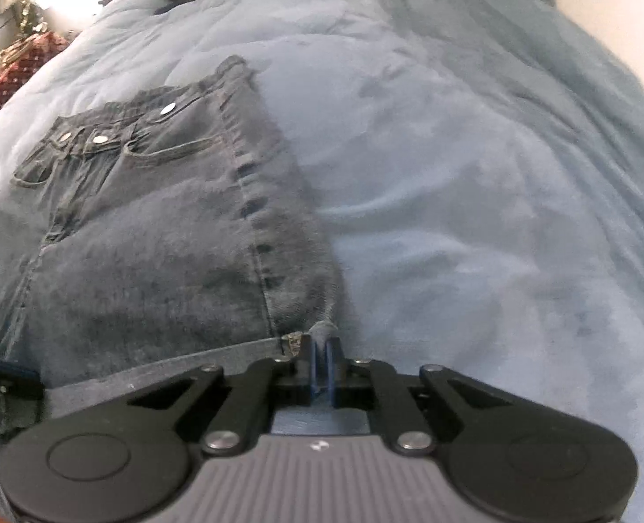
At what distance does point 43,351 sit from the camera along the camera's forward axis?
176 mm

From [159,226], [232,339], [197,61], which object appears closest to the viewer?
[232,339]

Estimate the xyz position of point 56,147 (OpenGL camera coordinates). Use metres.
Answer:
(-0.357, 0.158, -0.311)

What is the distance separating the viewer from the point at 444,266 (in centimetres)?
19.8

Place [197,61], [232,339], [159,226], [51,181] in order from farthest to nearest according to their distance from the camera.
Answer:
[197,61]
[51,181]
[159,226]
[232,339]

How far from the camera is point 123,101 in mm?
334

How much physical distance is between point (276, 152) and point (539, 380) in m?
0.24

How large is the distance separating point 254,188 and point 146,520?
204 mm

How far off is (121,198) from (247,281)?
0.15 metres

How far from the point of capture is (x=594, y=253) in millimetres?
226

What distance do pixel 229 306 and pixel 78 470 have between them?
0.467ft

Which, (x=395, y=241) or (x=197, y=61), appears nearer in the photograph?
(x=395, y=241)

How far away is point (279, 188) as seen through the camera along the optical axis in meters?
0.21

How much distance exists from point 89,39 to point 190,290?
34.85 inches

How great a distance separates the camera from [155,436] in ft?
0.16

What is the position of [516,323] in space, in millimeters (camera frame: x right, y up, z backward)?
(128, -40, -185)

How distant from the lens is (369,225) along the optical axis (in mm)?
207

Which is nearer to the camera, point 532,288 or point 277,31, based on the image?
point 532,288

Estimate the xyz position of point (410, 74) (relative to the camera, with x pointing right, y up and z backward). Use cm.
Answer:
(9.0, 19.1, -28.4)

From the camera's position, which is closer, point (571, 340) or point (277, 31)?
point (571, 340)

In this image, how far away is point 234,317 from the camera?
17.3cm

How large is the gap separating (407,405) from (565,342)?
200 mm

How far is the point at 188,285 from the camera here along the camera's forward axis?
0.18 m
